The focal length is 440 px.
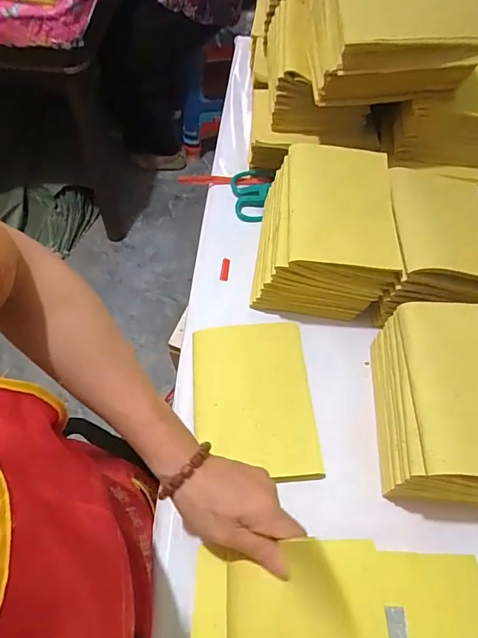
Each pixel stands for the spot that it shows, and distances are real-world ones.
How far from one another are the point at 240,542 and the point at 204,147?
6.350 ft

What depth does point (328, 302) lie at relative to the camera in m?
0.488

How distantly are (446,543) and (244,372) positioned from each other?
0.776 feet

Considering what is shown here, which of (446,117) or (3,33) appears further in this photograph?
(3,33)

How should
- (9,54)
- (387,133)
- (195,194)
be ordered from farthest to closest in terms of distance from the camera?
(195,194) > (9,54) > (387,133)

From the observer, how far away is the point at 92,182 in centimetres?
177.2

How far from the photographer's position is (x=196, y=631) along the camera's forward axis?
13.48 inches

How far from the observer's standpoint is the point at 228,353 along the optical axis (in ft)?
1.531

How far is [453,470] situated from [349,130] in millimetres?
436

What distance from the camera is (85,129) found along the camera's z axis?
5.031ft

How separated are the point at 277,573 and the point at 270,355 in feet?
0.654

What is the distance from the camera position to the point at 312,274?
44.7 cm

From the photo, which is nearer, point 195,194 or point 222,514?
point 222,514

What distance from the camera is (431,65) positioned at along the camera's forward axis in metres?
0.449

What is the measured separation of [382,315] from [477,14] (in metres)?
0.336

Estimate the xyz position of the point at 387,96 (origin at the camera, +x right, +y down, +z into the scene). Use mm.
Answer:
(168, -252, 504)

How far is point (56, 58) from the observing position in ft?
3.891

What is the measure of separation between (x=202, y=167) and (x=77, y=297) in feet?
6.042

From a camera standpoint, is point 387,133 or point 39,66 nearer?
point 387,133

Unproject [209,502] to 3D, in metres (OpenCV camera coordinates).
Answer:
(-0.021, 0.131, 0.317)

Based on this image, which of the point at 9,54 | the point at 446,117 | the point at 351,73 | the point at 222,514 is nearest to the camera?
the point at 222,514

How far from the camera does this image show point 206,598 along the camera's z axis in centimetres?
35.6

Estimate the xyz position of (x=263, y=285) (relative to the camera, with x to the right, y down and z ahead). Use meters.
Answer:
(0.027, -0.036, 0.480)
